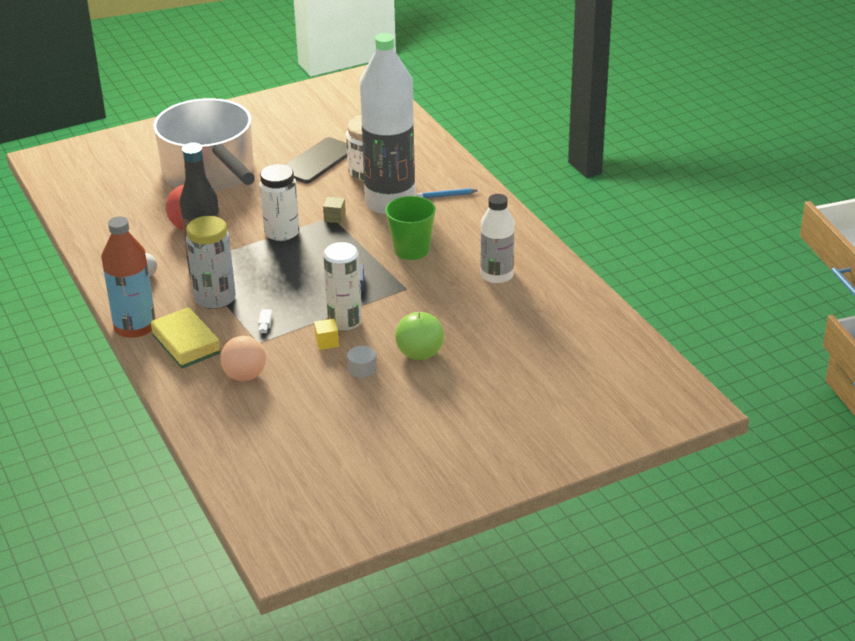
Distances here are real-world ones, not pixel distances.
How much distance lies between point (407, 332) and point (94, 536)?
1.14 meters

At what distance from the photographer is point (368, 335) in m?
2.36

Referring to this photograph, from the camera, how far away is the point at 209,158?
2.66 meters

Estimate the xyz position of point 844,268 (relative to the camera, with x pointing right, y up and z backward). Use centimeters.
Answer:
(81.9, 10.2, -301.8)

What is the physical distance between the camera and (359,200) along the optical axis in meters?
2.67

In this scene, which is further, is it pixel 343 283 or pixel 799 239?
pixel 799 239

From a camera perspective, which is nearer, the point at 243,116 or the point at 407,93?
the point at 407,93

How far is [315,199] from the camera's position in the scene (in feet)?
8.79

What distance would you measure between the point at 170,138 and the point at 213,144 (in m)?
0.17

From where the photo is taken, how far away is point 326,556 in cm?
198.6

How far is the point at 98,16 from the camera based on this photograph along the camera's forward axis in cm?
503.6

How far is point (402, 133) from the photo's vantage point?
2.55 m

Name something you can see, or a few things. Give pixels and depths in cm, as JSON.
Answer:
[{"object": "cube", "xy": [334, 209], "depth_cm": 260.2}, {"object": "can", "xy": [342, 285], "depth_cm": 231.5}]

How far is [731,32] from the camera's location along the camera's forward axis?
4887 millimetres

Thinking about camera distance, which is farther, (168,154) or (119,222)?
(168,154)

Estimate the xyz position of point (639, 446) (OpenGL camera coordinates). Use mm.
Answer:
(296, -176, -2147)

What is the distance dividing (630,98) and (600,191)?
0.53 metres

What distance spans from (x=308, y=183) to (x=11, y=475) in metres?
1.04
